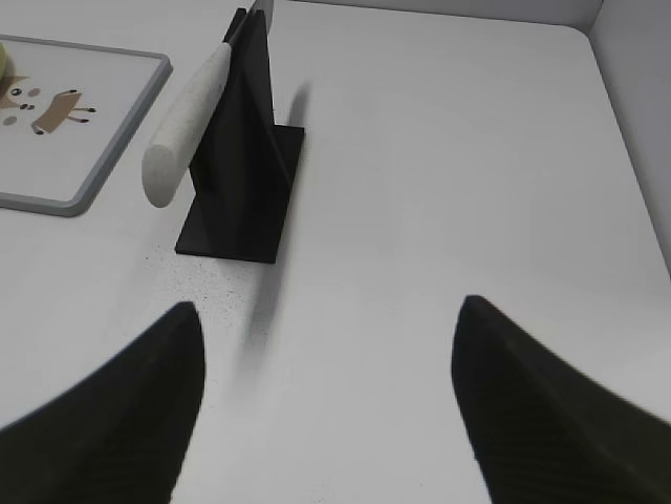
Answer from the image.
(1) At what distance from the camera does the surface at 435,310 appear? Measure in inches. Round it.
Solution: I'd estimate 15 in.
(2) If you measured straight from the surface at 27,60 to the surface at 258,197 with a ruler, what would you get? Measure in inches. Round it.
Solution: Best guess: 13 in.
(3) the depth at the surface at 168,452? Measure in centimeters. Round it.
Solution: I'd say 10 cm.
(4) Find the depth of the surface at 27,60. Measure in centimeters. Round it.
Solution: It's roughly 54 cm from the lens.
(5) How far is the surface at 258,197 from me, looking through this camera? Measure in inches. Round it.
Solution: Maybe 17 in.
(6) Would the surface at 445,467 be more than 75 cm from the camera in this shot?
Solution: no
